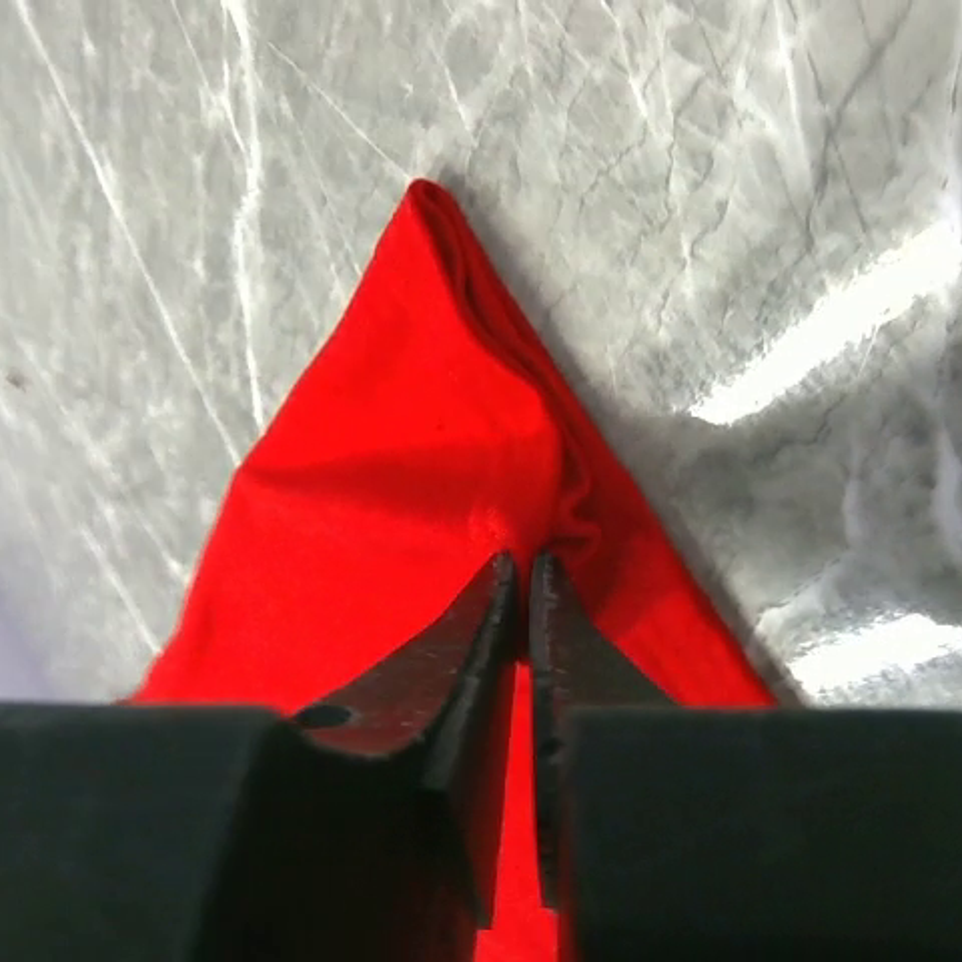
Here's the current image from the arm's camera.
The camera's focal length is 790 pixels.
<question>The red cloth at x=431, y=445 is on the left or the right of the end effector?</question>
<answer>Left, that's it.</answer>
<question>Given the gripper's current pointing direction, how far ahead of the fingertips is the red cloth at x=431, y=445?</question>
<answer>The red cloth at x=431, y=445 is 0.042 m ahead.</answer>
